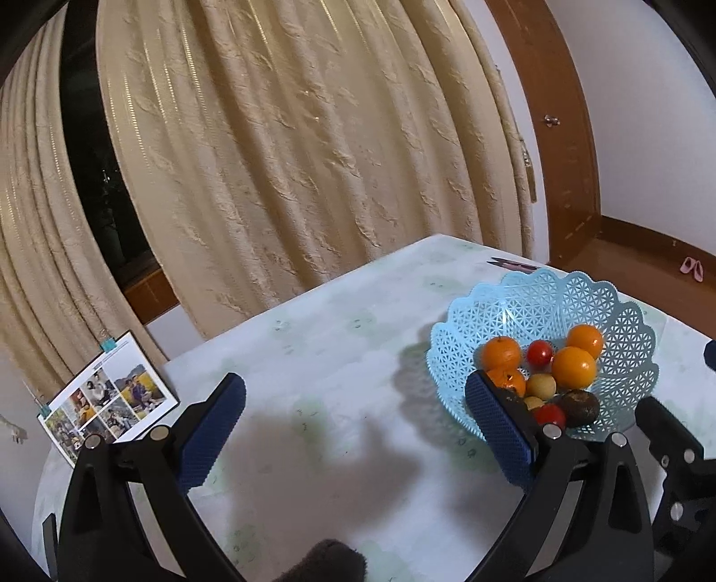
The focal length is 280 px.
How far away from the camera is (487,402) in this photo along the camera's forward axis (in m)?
0.086

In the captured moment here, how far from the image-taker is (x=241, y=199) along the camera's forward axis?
628 millimetres

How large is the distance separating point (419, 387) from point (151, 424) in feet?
1.368

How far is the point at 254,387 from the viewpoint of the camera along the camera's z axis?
0.341 m

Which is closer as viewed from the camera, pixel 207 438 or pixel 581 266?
pixel 207 438

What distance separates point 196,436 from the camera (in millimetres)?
66

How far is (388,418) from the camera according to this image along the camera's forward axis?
24.2cm

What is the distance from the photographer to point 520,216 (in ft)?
2.817

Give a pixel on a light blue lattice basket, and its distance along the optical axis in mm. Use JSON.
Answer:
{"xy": [537, 305], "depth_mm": 258}

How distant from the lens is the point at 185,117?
1.342 ft

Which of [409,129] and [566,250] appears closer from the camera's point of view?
[409,129]

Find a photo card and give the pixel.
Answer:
(108, 399)

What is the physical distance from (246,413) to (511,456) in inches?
12.40

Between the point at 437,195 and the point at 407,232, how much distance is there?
0.153m

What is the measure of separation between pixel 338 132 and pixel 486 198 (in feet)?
1.811

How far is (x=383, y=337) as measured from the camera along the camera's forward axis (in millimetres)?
351

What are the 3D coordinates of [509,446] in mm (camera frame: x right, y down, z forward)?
(48, 47, 66)

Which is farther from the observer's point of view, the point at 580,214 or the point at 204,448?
the point at 580,214

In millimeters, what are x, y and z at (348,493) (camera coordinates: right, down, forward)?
(-5, 163, 183)
